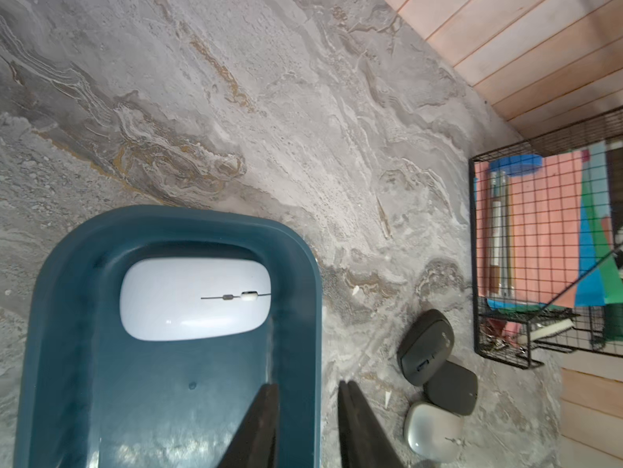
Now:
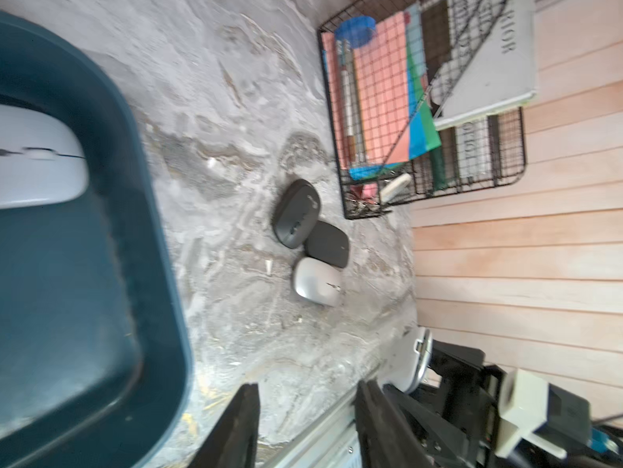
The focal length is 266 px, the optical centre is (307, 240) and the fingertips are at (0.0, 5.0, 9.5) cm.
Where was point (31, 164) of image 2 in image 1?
[242, 304]
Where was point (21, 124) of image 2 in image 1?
[244, 274]
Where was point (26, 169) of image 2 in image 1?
[238, 308]
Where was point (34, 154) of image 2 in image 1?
[246, 297]
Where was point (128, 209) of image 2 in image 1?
[294, 340]
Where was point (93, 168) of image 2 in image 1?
[274, 298]
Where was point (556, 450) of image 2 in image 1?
out of view
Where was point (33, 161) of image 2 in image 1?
[244, 302]
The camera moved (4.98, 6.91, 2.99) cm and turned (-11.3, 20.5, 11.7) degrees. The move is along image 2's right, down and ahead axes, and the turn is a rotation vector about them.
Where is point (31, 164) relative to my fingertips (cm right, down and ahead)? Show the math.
Match in image 1: (242, 304)
Lens distortion: small, but non-square pixels can throw off triangulation
Estimated depth: about 16.3 cm
Right of the camera: about -17.0 cm
Down from the camera: about -4.4 cm
From the fingertips = (right, down, depth) - fingertips = (-17.0, -4.4, 16.3) - (0.0, 5.0, 9.5) = (-17.0, -9.4, 6.8) cm
If I closed now, would that point be between the fingertips? no
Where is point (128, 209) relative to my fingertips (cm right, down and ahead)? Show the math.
Match in image 1: (294, 340)
Lens distortion: small, but non-square pixels can throw off triangulation
Estimated depth: about 19.1 cm
Right of the camera = (x - centre x) * depth / focal length = (128 - 307) * 19.1 / 266 = -12.9 cm
Down from the camera = (y - centre y) * depth / focal length = (209 - 240) * 19.1 / 266 = -2.2 cm
From the fingertips = (right, down, depth) - fingertips = (-12.9, -2.2, 19.1) - (0.0, 5.0, 9.5) = (-12.9, -7.2, 9.6) cm
If I closed now, would that point be between the fingertips? no
